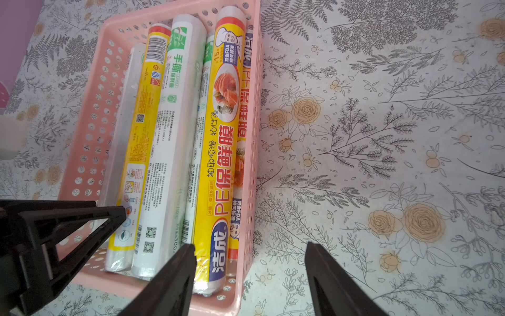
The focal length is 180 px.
Operator: Need the left-right offset of the pink basket located at (87, 114) wrt the fingertips. Give it in mm.
Robot: Left 250mm
Operator: In the wrist-mounted camera's frame, is an up or a down shift needed to point at the pink basket located at (87, 114)?
Robot: Up
Operator: How far forward until the jaws are level with the pink basket located at (87, 114), in mm?
Robot: 204mm
